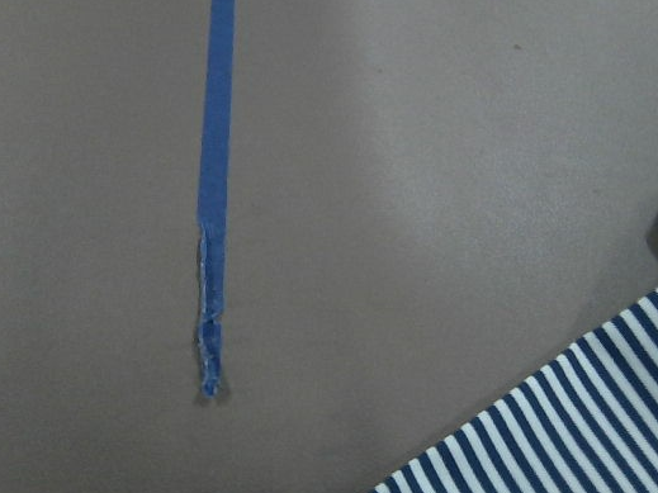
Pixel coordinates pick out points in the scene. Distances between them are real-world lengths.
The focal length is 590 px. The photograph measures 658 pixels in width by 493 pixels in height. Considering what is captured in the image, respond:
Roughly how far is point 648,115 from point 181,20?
0.622 ft

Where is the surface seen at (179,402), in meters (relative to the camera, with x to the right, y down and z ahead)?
(-0.044, 0.046, 0.172)

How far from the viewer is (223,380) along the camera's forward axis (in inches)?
6.92

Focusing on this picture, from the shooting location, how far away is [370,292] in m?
0.191

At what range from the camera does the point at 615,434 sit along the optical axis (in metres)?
0.171

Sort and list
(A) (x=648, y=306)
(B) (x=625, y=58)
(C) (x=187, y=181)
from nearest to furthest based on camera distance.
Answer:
(A) (x=648, y=306), (C) (x=187, y=181), (B) (x=625, y=58)

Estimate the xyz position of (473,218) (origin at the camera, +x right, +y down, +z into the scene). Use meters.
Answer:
(0.050, -0.010, 0.206)

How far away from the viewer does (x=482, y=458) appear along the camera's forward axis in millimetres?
167

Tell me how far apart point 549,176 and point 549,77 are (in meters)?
0.048

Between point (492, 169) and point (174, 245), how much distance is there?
116 millimetres

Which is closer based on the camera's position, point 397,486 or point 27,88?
point 397,486

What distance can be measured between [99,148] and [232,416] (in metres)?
0.108

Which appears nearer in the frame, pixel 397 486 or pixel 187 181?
pixel 397 486

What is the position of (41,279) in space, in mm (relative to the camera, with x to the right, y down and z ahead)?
(-92, 11, 187)

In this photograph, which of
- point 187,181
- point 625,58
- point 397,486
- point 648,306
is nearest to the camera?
point 397,486

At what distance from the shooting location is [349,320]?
0.186 m

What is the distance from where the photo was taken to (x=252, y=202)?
20.4 centimetres

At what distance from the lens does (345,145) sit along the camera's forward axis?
21.7 cm

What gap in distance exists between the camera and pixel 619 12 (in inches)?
10.12

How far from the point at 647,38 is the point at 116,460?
25.9 centimetres

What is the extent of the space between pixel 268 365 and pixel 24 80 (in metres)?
0.147

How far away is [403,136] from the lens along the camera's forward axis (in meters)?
0.220

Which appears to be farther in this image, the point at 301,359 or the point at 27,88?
the point at 27,88
